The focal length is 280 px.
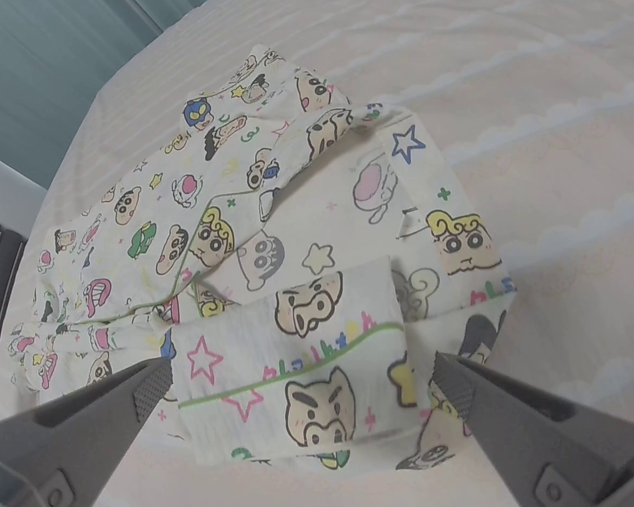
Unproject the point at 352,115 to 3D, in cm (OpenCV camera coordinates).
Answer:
(2.6, -9.4, 17.7)

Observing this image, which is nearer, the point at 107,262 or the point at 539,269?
the point at 539,269

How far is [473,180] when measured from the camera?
16.0 centimetres

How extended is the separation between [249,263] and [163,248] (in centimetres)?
11.4

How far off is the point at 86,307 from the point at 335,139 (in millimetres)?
319

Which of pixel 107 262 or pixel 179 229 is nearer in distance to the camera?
pixel 179 229

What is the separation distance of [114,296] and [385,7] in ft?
1.551

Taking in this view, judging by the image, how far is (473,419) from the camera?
0.071 meters

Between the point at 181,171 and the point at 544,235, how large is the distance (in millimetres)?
347

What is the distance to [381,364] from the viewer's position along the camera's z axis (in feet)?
0.419

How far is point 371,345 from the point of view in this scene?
0.132m

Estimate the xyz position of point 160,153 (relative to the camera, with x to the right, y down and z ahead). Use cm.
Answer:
(-20.7, -12.9, 32.1)

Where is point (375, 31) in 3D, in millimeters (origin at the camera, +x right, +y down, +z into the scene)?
(71, -248, 255)

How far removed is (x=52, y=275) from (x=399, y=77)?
1.839 feet

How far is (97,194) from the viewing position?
0.406 metres

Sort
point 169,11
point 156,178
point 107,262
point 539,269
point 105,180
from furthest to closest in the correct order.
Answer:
1. point 169,11
2. point 105,180
3. point 156,178
4. point 107,262
5. point 539,269

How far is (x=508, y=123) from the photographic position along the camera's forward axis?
0.160 m

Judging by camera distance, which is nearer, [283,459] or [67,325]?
[283,459]

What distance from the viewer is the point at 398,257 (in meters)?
0.165

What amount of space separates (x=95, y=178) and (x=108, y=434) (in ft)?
1.919

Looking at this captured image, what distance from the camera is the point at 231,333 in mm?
164

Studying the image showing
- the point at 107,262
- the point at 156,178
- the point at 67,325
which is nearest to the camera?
the point at 67,325

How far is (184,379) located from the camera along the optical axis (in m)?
0.163
